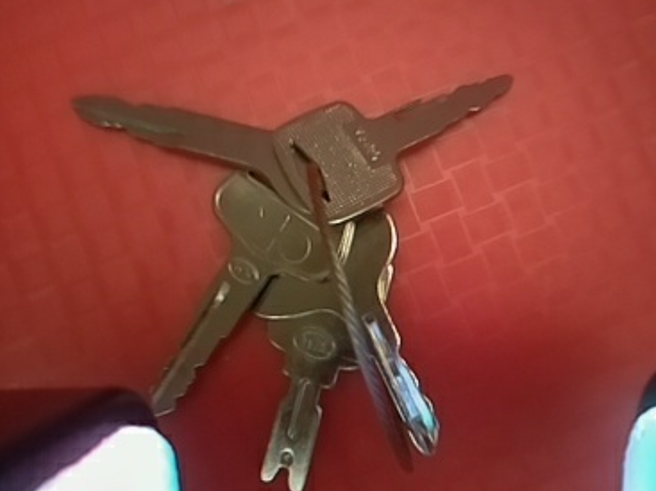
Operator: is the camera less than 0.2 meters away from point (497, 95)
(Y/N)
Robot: Y
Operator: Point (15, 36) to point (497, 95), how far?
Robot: Around 0.104 meters, point to point.
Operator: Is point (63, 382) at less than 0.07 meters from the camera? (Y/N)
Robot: N
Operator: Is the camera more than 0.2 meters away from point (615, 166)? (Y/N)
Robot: N
